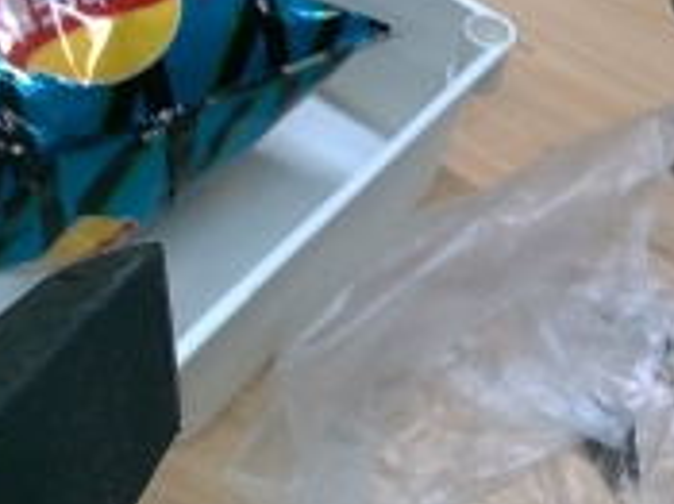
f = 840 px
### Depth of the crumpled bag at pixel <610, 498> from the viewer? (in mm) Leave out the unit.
277

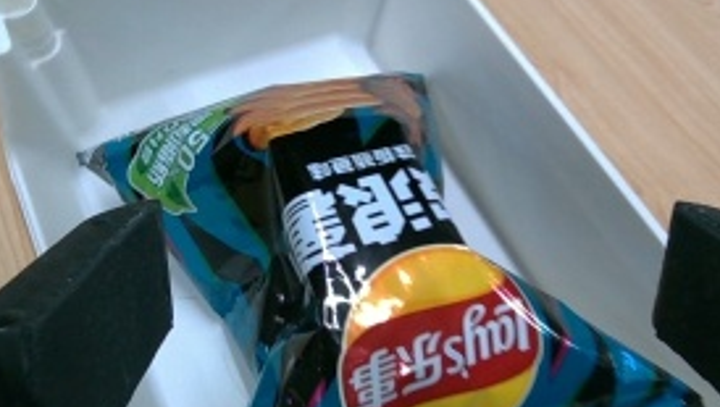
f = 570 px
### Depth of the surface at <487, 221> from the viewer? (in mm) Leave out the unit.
292

